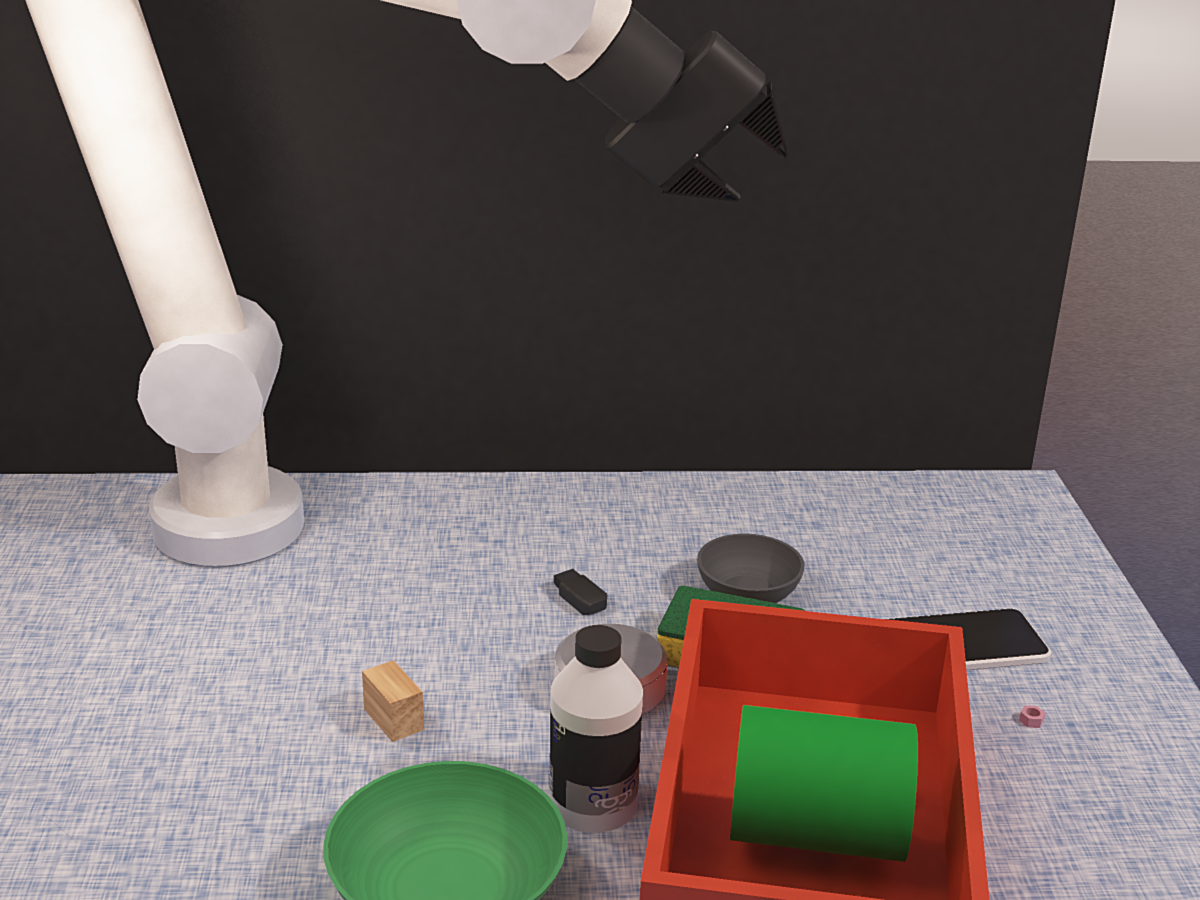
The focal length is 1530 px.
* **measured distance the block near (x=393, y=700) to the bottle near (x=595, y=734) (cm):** 18
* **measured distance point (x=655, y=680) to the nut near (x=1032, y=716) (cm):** 28
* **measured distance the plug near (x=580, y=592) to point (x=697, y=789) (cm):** 24
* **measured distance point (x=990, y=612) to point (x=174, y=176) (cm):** 74
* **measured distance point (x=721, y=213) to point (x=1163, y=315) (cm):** 324
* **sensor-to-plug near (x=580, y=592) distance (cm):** 126
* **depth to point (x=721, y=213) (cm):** 145
